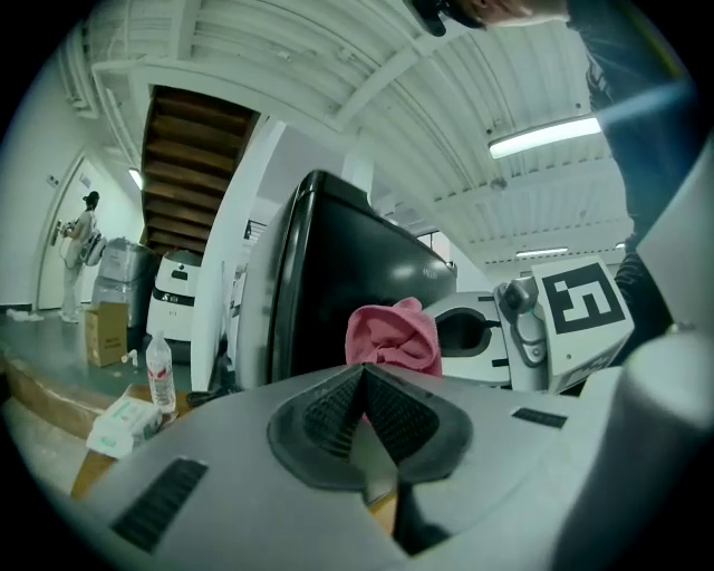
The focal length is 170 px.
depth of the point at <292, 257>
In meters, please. 0.139 m
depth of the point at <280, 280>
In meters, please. 0.148 m
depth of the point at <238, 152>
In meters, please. 1.356 m
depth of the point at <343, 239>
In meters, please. 0.162 m
